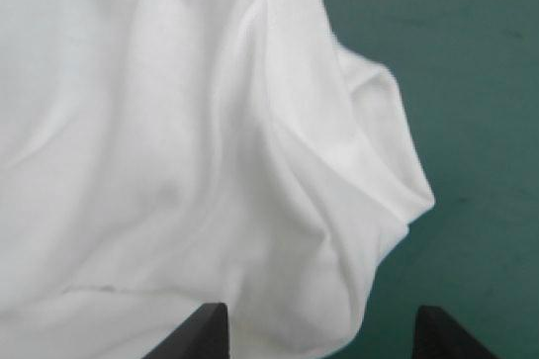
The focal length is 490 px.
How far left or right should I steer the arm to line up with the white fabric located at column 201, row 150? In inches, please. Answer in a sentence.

For the fingers to line up with the white fabric, the hand should shift 1.6in to the left.

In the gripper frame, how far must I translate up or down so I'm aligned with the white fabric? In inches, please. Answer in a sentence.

Looking through the wrist camera, the vertical separation between the gripper's forward line and the white fabric is 1.3in up.

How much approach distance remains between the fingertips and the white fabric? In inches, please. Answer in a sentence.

The fingertips would draw even with the white fabric after a forward move of 2.5in.

